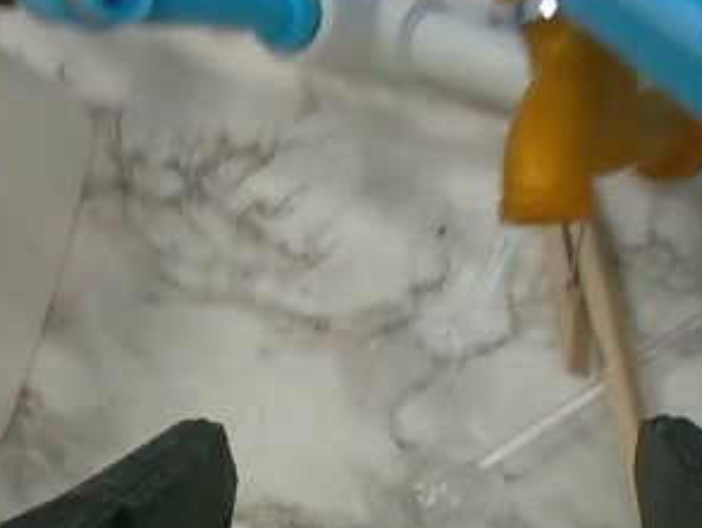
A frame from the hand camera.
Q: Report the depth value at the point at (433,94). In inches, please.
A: 14.7 inches
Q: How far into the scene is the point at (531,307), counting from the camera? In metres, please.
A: 0.330 metres
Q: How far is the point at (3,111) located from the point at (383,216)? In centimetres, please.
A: 17.1 centimetres
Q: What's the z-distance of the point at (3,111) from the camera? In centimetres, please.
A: 41.9 centimetres
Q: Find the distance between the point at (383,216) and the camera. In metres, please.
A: 0.372 metres
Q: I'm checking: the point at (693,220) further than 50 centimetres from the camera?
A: no
